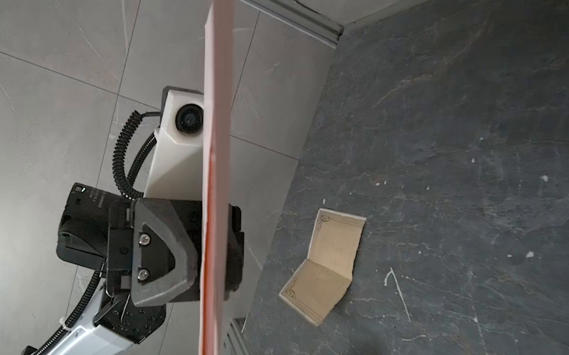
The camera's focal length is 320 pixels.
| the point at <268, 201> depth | 32.4 in |
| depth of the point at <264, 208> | 32.3 in |
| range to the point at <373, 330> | 18.2 in |
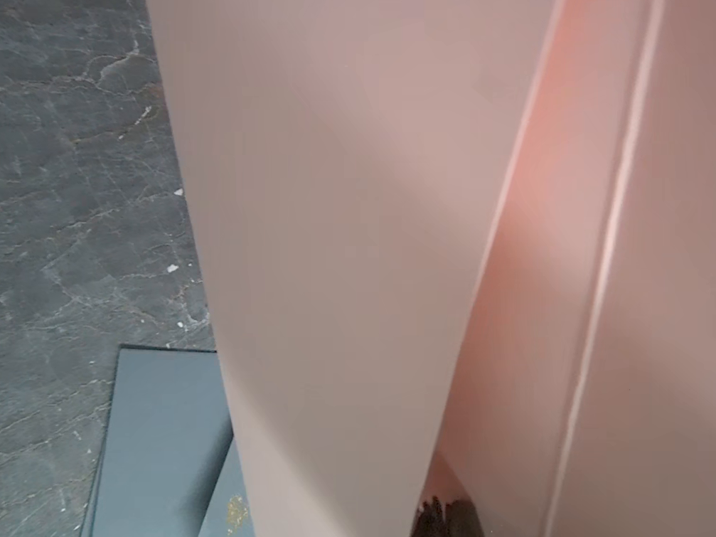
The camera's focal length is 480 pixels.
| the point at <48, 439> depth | 13.0 in |
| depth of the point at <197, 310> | 15.0 in |
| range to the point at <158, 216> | 14.9 in |
